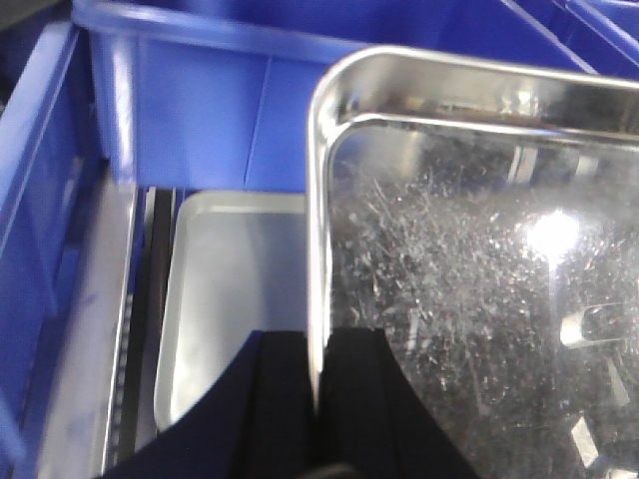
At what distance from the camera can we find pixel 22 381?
0.964 ft

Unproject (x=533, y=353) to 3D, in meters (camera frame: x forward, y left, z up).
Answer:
(0.181, -0.083, -0.050)

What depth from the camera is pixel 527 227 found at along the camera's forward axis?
0.679ft

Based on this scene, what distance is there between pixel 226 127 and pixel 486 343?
296mm

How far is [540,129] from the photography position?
0.222 meters

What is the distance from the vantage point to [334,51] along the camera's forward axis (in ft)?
1.170

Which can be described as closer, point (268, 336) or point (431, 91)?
point (268, 336)

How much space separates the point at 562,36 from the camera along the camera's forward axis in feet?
2.100

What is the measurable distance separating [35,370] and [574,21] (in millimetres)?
684

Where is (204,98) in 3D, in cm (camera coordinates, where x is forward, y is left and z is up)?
(38.7, 8.1, 9.4)

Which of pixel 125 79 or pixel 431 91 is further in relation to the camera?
pixel 125 79

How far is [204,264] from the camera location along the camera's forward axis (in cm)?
43.2

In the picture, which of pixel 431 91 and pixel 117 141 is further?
pixel 117 141

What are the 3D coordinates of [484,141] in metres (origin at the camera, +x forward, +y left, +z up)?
(0.214, -0.077, 0.033)

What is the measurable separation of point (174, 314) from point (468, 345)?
27.1 cm

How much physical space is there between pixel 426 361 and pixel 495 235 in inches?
2.50

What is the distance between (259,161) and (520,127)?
26.8 cm

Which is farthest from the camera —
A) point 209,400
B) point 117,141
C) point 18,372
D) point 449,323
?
point 117,141

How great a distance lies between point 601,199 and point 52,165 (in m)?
0.317

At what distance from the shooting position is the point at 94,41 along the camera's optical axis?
1.157 ft

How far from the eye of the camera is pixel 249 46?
35.0 centimetres

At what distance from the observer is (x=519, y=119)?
0.713 feet

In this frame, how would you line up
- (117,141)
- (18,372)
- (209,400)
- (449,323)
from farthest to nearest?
(117,141), (18,372), (449,323), (209,400)
